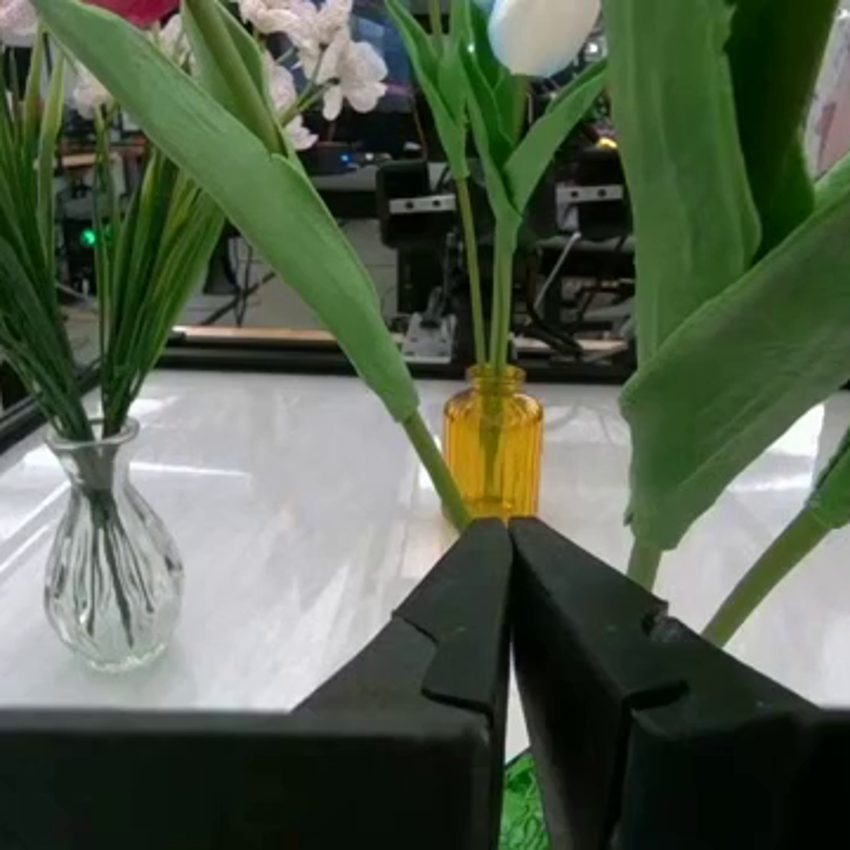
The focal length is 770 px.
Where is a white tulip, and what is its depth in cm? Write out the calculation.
Location: (539, 48)
Endpoints: (489, 38), (584, 38)
Span in the image = 584 - 489 = 95 px
Real span ≈ 3.5 cm
Distance from the camera = focal length · real span / span in the image = 770 · 3.5 / 95 = 28.4 cm
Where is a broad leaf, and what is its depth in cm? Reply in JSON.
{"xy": [759, 355], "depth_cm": 8.5}
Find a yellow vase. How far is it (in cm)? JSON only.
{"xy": [492, 414], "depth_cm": 45.9}
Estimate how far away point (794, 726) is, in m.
0.037
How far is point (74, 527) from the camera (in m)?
0.331
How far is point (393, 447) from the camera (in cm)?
59.1
